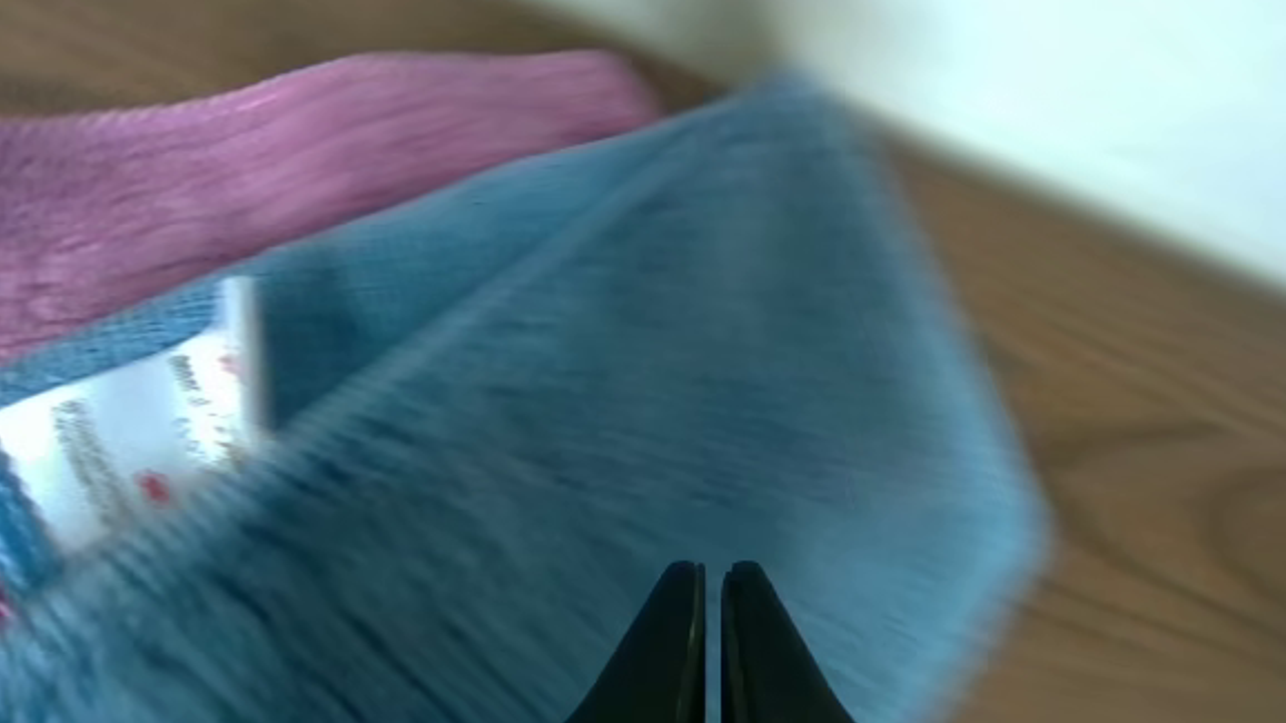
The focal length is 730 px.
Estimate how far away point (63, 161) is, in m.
0.192
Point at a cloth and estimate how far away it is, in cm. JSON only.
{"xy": [626, 370], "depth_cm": 22.3}
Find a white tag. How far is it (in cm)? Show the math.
Position in the image: (116, 441)
Edge pixels: (125, 367), (193, 485)
Apparent size = √((193 - 125)² + (485 - 367)²) = 136 px
True size ≈ 3.4 cm
Depth = focal length · true size / apparent size = 730 · 3.4 / 136 = 18.2 cm
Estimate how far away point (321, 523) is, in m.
0.193
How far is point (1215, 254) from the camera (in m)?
0.321
